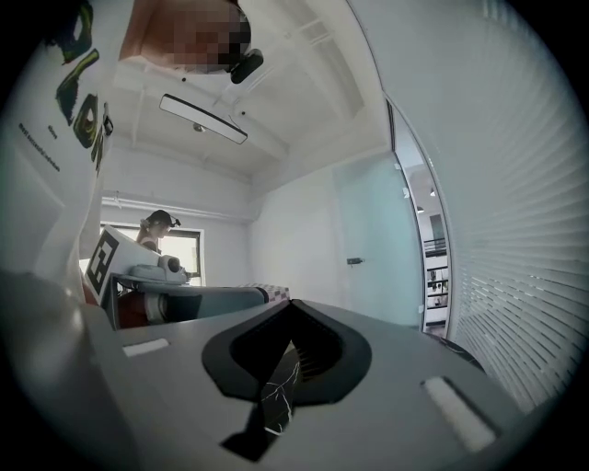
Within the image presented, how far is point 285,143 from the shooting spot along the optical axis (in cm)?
268.3

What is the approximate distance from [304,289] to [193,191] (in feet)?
9.23

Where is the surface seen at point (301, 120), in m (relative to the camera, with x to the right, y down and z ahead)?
(0.122, -2.114, 2.183)

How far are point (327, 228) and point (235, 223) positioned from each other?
226.2 cm

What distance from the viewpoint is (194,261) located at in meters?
2.58

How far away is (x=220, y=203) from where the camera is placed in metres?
2.80

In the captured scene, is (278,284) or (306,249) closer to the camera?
(306,249)

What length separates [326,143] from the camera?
222.5 centimetres

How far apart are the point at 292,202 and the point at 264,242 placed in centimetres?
103.2

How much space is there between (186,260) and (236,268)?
110.7 cm

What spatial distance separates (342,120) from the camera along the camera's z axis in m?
2.10

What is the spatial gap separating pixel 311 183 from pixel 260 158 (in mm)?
1529

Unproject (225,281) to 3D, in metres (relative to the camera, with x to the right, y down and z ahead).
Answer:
(-1.538, 1.085, 2.816)

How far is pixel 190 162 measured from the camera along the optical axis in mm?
2322

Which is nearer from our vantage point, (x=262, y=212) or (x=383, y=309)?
(x=383, y=309)

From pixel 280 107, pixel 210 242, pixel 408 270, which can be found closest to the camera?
pixel 408 270

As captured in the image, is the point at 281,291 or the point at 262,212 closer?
the point at 281,291

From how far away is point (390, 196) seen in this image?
154.6cm

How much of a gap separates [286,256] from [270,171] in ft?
6.45

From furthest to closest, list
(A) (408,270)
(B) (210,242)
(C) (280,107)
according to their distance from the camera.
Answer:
(B) (210,242), (C) (280,107), (A) (408,270)

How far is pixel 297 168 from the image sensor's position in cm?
254.9

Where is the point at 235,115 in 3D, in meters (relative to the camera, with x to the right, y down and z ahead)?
(-0.992, -1.948, 1.791)

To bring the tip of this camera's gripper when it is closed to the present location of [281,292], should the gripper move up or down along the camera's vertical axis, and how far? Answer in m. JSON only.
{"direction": "down", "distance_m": 0.702}

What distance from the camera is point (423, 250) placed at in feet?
4.24

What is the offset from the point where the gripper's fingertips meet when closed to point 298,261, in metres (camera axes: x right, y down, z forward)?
(0.070, 0.442, 2.207)

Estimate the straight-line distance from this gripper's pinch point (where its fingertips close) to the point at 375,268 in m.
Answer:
1.85

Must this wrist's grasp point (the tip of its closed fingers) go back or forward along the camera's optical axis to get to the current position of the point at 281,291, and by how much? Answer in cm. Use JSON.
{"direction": "forward", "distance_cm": 156.7}
